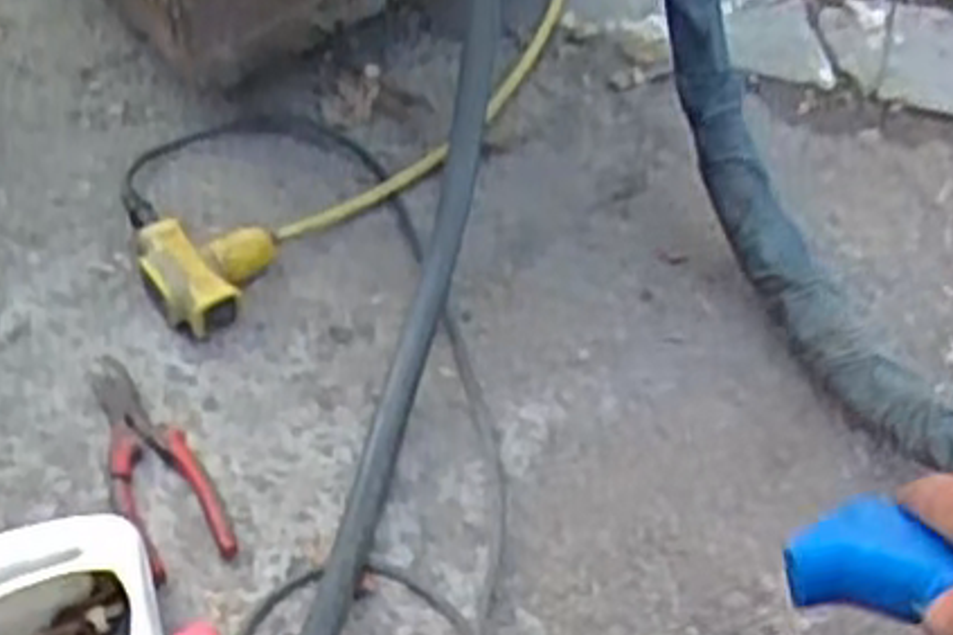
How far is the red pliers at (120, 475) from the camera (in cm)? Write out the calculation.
Opposite edges: (111, 357), (224, 561)
True size across the line of sight ~ 15.0 cm
Apparent size = sqrt((224 - 111)**2 + (561 - 357)**2) = 233 px
Focal length ~ 1500 px
Distance from the camera = focal length * true size / apparent size = 1500 * 15.0 / 233 = 96.6 cm
